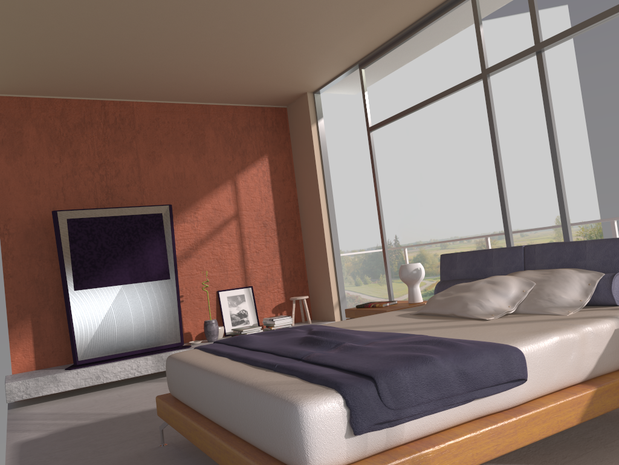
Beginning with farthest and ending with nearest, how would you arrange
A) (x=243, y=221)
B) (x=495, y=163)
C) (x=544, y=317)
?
(x=243, y=221)
(x=495, y=163)
(x=544, y=317)

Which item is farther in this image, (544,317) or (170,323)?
(170,323)

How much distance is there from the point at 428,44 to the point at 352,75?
3.38ft

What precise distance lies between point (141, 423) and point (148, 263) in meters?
2.14

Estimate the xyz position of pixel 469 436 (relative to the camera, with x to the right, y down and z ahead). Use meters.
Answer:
(0.60, 0.77, 2.02)

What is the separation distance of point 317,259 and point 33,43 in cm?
389

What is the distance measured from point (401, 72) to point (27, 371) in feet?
68.9

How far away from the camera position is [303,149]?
695 cm

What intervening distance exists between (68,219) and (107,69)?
5.08ft

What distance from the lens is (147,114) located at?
6342 mm

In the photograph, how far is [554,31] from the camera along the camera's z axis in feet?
73.3

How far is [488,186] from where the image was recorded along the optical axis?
22599 millimetres

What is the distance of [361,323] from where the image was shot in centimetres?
363

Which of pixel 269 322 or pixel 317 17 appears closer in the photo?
pixel 317 17

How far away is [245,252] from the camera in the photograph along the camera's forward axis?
22.1 feet

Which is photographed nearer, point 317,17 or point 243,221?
point 317,17

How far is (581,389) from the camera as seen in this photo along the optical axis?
7.91 feet

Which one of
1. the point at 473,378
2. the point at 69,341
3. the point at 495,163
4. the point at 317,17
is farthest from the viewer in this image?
the point at 69,341

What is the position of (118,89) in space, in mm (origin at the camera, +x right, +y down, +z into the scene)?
(-2104, -1566, 5896)

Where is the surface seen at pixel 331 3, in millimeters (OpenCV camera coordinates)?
(186, -1925, 4522)

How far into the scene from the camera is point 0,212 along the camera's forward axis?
5496 mm

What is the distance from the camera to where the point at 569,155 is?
72.4 ft

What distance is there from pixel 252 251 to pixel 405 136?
1778 cm
